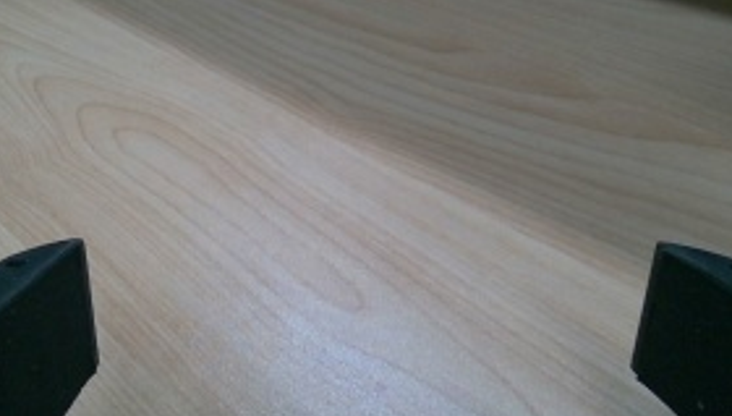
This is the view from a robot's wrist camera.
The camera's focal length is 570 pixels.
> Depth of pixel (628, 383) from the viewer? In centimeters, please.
Around 17.8 centimeters.
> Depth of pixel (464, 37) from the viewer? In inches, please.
Around 14.0 inches.
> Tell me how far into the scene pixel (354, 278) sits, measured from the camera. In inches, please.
Around 7.9 inches.
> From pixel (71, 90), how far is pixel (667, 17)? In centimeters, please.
Around 37.8 centimeters.
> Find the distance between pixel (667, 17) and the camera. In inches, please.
Around 15.7 inches.
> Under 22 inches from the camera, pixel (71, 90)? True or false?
True.
